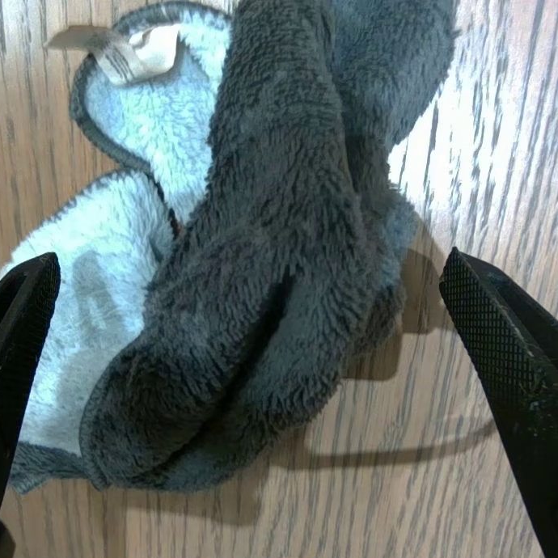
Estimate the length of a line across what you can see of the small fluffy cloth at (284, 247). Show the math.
Actual size ≈ 14.4 cm
Edge pixels: (193, 488), (367, 32)
Size in the image = √((367 - 193)² + (488 - 32)²) = 488 px
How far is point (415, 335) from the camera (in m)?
0.187
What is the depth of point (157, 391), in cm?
12.6
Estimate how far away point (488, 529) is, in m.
0.211
